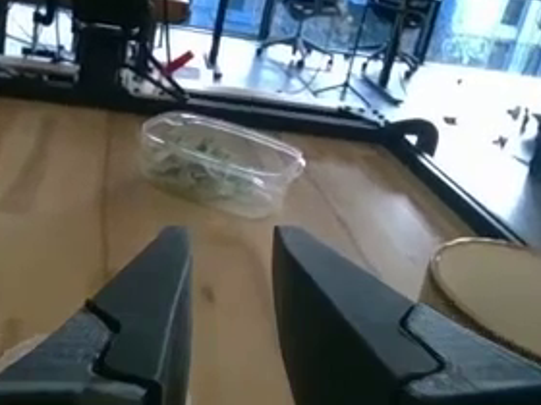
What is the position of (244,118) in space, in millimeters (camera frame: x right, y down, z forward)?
(-34, -104, 777)

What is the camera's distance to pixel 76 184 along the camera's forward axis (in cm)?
53.2

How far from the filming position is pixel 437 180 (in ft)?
2.299

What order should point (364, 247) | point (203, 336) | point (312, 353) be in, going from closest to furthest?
1. point (312, 353)
2. point (203, 336)
3. point (364, 247)

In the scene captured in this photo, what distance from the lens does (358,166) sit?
72.7 centimetres

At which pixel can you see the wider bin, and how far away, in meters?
[225,161], 0.544 meters

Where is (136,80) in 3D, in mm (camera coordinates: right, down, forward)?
(-165, -151, 754)

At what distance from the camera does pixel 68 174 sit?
544 millimetres

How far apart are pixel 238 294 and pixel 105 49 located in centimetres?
39.1

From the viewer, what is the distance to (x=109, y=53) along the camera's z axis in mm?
702

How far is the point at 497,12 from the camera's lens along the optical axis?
15.422ft

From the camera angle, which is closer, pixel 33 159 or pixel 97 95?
pixel 33 159

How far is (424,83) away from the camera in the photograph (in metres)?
4.808

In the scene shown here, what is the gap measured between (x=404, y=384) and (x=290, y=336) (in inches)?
1.48

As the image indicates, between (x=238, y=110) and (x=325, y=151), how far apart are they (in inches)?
4.61

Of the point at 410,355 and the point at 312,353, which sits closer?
the point at 410,355

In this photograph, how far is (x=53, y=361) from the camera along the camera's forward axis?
0.202 feet

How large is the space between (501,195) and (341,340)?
3.458 meters
